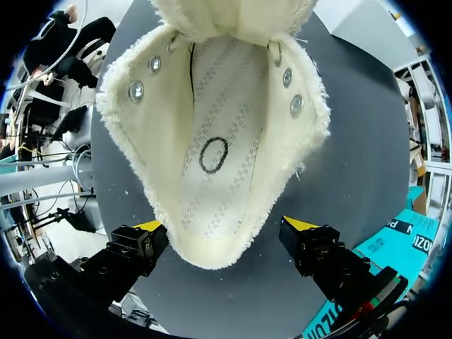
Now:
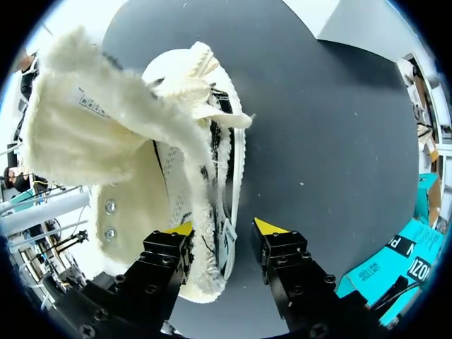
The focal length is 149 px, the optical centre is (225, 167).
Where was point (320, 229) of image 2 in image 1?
[338, 183]
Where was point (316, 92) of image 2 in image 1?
[330, 66]
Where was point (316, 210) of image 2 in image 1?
[335, 159]
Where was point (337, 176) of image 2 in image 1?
[349, 133]
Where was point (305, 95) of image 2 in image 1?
[322, 65]
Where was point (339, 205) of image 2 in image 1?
[352, 161]
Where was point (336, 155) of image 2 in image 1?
[347, 115]
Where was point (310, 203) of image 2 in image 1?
[330, 150]
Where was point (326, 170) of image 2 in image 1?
[341, 125]
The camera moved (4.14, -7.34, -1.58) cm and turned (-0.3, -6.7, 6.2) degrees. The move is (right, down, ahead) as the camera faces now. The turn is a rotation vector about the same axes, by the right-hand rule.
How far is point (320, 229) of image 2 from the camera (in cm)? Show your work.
Match in image 1: (338, 183)
Lens distortion: too large to triangulate
Estimated depth ≈ 14.4 cm
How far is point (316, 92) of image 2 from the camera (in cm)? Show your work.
Match in image 1: (330, 66)
Lens distortion: too large to triangulate
Estimated depth ≈ 13.1 cm
